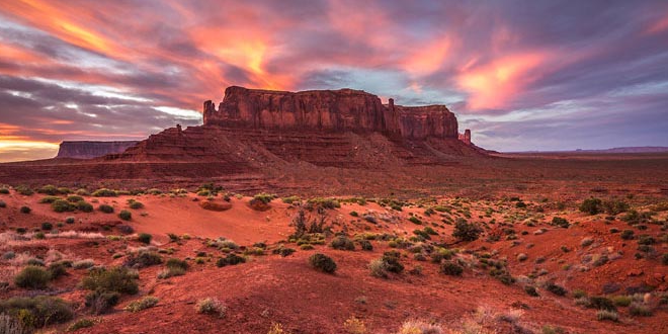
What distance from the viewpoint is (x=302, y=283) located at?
31.1ft

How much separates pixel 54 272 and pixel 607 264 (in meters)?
21.5

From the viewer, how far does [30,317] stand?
6046 mm

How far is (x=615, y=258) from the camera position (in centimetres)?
1483

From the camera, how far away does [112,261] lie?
12575mm

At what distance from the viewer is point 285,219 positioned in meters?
26.0

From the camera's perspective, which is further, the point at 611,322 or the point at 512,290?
the point at 512,290

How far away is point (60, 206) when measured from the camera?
64.8 ft

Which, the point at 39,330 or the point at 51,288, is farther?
the point at 51,288

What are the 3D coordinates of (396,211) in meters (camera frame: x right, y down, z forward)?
(5.73, 4.15, 29.93)

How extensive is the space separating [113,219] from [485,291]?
20.8 metres

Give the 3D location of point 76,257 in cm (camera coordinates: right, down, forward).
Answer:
(-975, 348, 1236)

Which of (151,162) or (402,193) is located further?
(151,162)

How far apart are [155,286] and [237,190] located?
47447 mm

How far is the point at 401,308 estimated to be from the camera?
8.94 m

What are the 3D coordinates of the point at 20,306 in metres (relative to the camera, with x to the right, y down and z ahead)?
(-6.52, 2.92, 6.74)

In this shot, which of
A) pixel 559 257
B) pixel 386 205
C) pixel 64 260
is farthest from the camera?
pixel 386 205

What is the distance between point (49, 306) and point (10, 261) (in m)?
6.14

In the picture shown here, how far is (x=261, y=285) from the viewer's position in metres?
8.71

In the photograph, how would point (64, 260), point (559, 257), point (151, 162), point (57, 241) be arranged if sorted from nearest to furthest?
point (64, 260) → point (57, 241) → point (559, 257) → point (151, 162)

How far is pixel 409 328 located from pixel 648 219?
22.2m

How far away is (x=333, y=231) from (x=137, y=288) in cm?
1503

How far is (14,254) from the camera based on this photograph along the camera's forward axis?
1126 centimetres
